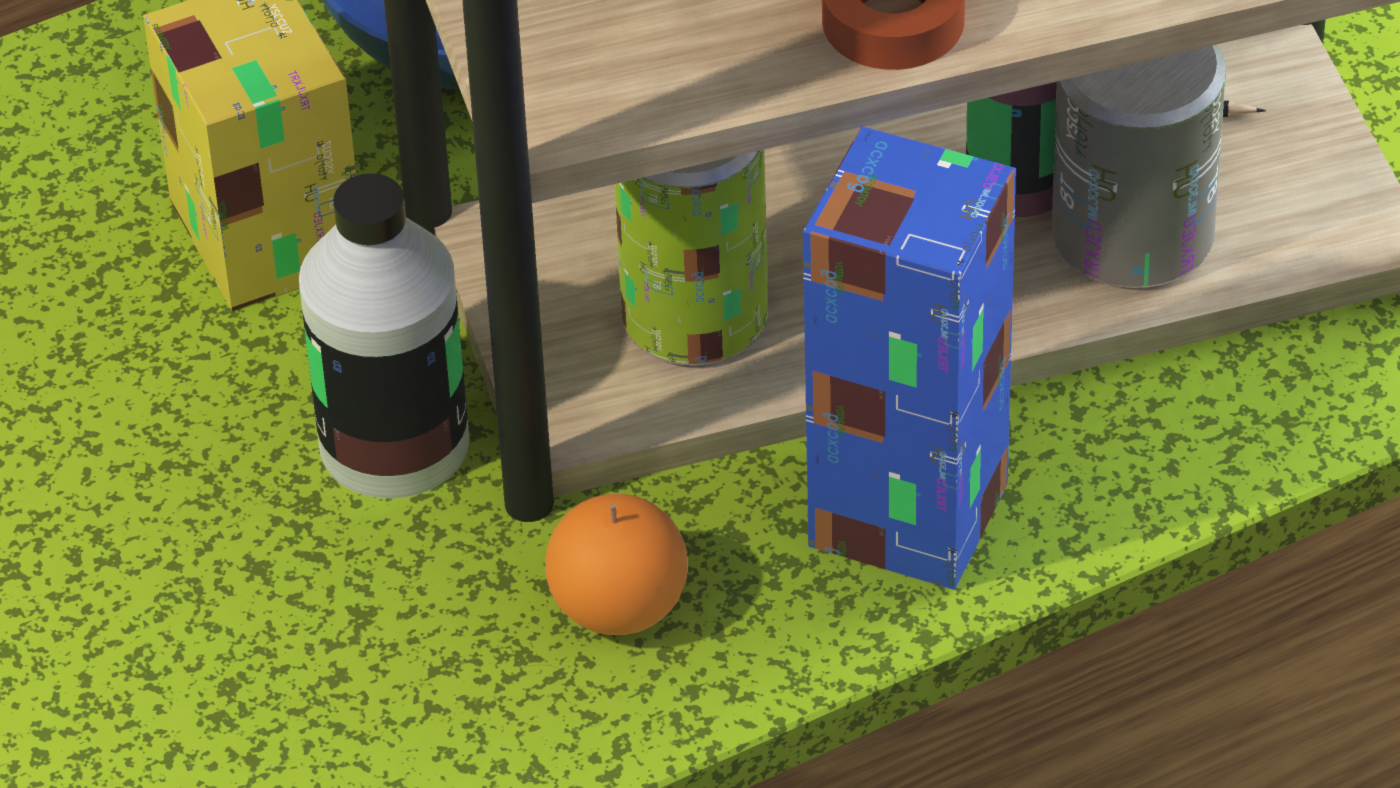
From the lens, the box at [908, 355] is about 2.1 m away.
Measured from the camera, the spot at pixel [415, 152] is 2.3 m away.
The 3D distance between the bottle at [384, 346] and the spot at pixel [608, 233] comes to 0.2 m.
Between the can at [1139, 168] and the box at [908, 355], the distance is 0.2 m.
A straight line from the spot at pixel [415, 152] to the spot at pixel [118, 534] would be 0.2 m long.
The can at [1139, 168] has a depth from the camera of 2.3 m.
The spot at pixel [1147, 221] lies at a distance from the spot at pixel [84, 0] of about 1.6 m.
